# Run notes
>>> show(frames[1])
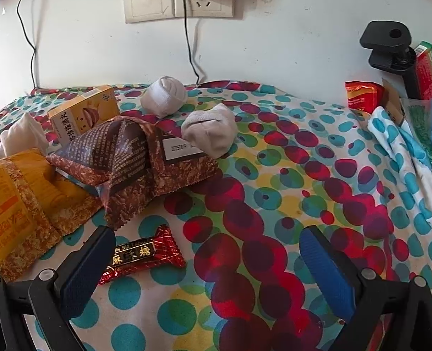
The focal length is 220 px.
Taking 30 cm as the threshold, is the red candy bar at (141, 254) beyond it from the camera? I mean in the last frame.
no
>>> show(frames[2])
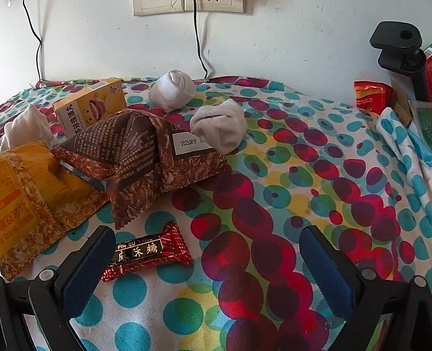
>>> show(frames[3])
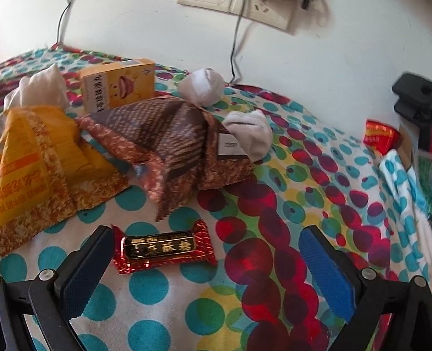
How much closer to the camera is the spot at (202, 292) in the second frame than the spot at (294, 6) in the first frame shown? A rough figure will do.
10 cm
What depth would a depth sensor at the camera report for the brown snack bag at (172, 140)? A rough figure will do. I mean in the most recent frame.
13 cm
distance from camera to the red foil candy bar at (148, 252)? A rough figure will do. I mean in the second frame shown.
12 cm
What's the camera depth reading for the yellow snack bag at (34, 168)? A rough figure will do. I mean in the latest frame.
10 cm
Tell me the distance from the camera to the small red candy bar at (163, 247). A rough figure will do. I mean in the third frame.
12 cm
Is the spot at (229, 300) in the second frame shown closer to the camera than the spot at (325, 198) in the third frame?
yes
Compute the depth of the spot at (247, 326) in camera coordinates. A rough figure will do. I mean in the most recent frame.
10 cm
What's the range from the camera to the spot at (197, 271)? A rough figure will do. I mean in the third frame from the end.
13 cm
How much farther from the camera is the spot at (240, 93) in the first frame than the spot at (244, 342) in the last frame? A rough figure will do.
22 cm
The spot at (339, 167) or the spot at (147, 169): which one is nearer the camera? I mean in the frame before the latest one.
the spot at (147, 169)
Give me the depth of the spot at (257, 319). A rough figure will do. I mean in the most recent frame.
11 cm
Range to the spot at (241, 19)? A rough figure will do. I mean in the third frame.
25 cm
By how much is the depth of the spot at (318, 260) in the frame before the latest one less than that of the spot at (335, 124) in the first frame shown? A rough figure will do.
17 cm
